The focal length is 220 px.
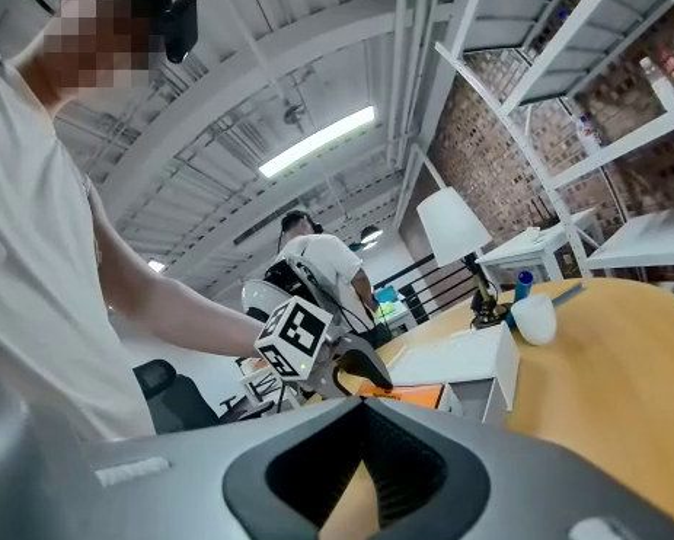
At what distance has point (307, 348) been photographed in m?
0.25

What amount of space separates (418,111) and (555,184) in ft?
8.08

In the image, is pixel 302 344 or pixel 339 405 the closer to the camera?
pixel 339 405

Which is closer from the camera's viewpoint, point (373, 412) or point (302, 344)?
point (373, 412)

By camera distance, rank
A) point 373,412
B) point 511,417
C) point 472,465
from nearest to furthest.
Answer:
point 472,465 < point 373,412 < point 511,417

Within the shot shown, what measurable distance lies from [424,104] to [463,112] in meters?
0.73

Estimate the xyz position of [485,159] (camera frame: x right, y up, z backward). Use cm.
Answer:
(151.0, 121.3, -189.7)

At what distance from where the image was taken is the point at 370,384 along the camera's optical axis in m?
0.32

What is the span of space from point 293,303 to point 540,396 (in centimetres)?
37.0

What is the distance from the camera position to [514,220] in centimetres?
188.1

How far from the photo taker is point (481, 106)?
154.9 centimetres

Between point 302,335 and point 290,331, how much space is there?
16 millimetres

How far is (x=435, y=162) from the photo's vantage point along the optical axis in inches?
115.96

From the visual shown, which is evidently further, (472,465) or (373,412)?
(373,412)

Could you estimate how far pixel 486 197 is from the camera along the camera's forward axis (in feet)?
7.19

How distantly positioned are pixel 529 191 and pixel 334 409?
235.4 cm

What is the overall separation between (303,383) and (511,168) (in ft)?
7.85

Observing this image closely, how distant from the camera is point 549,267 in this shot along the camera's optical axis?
2.817ft

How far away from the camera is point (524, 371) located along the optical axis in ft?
0.88

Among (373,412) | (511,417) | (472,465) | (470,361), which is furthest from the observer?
(470,361)

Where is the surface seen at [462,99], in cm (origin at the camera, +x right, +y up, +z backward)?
(117.8, 175.9, -172.2)

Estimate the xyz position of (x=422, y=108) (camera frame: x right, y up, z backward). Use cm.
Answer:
(104.2, 214.9, -243.2)

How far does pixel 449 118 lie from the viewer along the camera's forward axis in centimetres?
211.6
